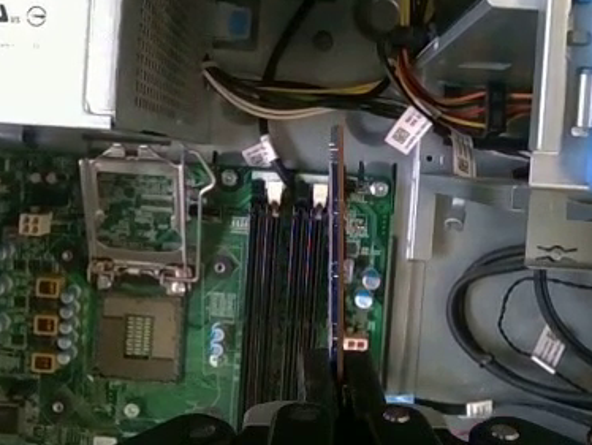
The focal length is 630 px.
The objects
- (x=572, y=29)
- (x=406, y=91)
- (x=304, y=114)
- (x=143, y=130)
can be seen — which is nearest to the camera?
(x=572, y=29)

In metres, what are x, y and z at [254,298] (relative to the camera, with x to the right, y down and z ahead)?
(-0.020, 0.036, 0.301)

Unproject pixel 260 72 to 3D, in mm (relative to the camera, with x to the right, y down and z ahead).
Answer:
(-18, -74, 304)

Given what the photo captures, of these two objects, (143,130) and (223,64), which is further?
(223,64)

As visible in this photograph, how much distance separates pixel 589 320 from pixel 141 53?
0.249 meters

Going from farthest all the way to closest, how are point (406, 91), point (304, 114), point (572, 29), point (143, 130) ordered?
1. point (304, 114)
2. point (406, 91)
3. point (143, 130)
4. point (572, 29)

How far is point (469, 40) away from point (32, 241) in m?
0.225

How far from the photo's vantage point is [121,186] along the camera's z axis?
30.1cm

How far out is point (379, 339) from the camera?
30.8cm

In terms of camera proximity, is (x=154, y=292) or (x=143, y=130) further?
(x=154, y=292)

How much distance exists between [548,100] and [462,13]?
1.76 inches

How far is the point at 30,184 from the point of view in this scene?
0.302 m

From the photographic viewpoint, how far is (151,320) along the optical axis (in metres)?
0.308

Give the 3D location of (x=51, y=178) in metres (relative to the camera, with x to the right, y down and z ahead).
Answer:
(-0.117, -0.021, 0.298)

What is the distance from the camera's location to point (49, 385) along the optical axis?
1.026ft

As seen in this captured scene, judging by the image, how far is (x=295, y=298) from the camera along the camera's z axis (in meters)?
0.301

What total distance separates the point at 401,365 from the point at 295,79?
152 mm

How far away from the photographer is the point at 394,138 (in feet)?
0.906

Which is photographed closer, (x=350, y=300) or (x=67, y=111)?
(x=67, y=111)

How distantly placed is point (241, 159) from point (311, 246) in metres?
0.055

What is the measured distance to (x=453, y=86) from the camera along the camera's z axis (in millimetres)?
273

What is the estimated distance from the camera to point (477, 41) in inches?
7.65

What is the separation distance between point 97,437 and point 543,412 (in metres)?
0.220
